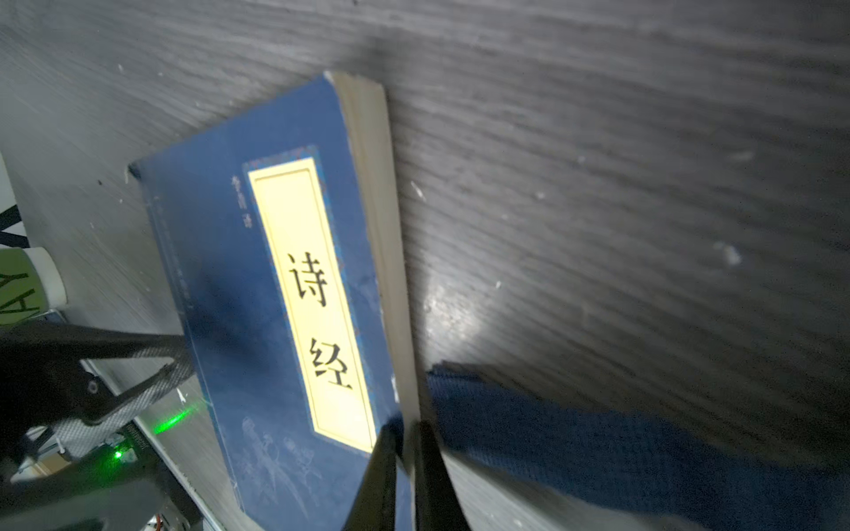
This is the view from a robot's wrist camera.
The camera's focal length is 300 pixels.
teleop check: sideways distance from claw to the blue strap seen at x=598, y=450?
43 millimetres right
